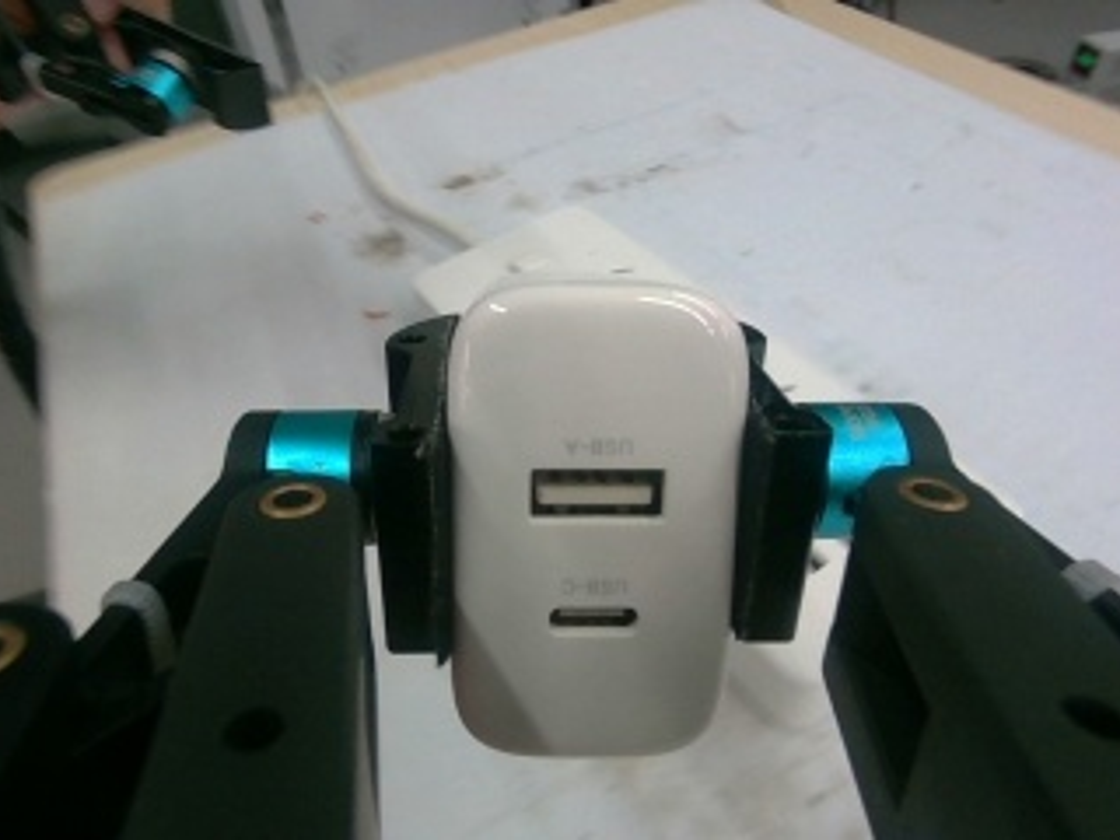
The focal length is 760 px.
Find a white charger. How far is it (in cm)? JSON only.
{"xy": [596, 379], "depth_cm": 8.8}
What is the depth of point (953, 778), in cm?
5.7
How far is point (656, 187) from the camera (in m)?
0.387
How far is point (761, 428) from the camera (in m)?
0.088
